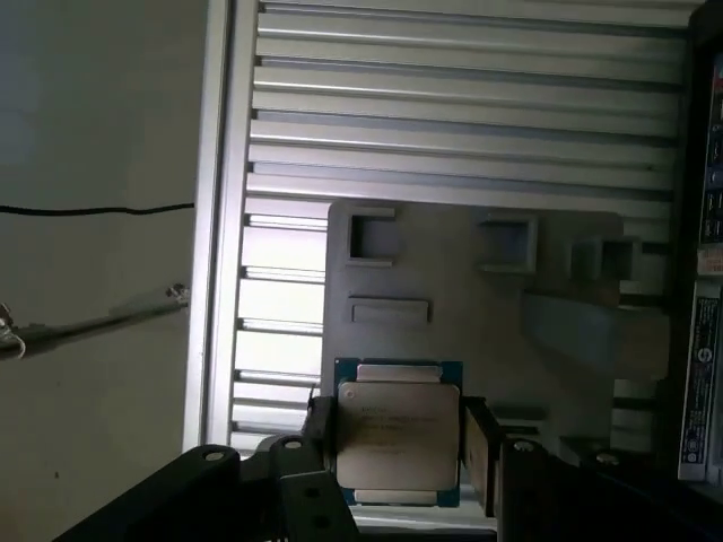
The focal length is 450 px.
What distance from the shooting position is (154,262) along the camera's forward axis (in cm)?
117.1

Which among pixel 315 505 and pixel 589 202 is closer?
pixel 315 505

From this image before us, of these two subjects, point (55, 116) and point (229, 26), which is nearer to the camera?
point (229, 26)

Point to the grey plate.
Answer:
[473, 326]

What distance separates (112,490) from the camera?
121.0 cm

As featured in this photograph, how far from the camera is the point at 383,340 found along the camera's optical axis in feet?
1.081

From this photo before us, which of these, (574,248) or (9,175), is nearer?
(574,248)

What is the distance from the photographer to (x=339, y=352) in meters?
0.330

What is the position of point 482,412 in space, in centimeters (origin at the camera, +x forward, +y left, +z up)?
(14.8, -4.0, -4.5)

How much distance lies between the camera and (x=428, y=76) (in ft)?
1.084

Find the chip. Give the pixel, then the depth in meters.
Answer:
(397, 428), 0.156 meters

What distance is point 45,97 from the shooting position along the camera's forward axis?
1.172 meters

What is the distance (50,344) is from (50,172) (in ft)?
3.064

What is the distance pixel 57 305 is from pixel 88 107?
53.2 cm

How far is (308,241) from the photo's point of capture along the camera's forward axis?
13.24 inches

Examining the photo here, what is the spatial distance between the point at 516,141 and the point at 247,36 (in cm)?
21.6

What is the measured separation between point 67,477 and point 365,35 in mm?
1404

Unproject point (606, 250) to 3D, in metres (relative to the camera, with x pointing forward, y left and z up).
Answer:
(0.306, -0.168, 0.018)

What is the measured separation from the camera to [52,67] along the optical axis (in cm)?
117.0
